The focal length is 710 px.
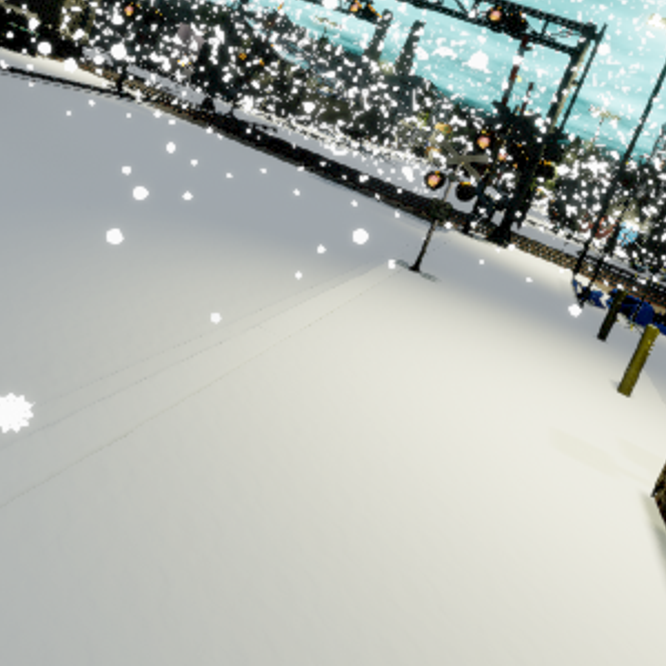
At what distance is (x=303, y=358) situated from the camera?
774 cm

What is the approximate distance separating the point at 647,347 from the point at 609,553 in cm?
614

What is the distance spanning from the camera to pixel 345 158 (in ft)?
156

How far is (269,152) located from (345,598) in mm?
27959

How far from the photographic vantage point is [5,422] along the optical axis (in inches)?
111

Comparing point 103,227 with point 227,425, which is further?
point 103,227

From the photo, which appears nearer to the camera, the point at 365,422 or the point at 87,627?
the point at 87,627

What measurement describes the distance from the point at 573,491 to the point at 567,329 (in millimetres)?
8937

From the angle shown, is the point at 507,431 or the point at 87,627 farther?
the point at 507,431

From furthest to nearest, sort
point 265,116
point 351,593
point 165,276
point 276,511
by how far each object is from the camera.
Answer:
1. point 265,116
2. point 165,276
3. point 276,511
4. point 351,593

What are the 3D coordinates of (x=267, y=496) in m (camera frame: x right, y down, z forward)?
(-0.46, 1.04, 5.07)

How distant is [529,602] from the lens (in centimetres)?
522

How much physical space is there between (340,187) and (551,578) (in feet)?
79.1

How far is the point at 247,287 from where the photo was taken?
1033cm

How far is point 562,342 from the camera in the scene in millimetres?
14174

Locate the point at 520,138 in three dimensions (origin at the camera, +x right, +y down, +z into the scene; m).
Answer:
(7.02, -7.39, 26.29)

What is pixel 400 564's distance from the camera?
498 centimetres

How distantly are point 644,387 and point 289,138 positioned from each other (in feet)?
119

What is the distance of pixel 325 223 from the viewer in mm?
18501

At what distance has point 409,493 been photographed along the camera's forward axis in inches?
234

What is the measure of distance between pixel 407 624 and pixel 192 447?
1.79 meters

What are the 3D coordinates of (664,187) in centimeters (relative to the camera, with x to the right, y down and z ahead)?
(3113, -1410, 6771)

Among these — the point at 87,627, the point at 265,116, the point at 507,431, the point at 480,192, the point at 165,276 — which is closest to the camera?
the point at 87,627
